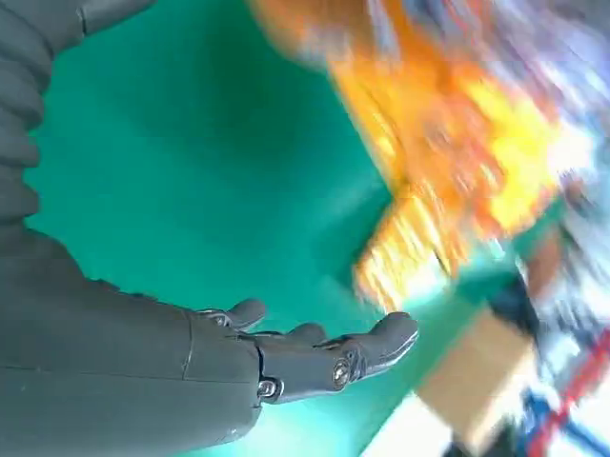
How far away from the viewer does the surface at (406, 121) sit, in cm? About 39 cm.
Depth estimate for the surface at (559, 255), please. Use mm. About 816 mm.
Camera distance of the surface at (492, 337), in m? About 0.78 m.
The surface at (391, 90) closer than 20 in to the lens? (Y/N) Y.
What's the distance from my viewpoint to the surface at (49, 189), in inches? About 9 in.
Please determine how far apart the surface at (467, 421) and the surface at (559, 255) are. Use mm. About 380 mm.
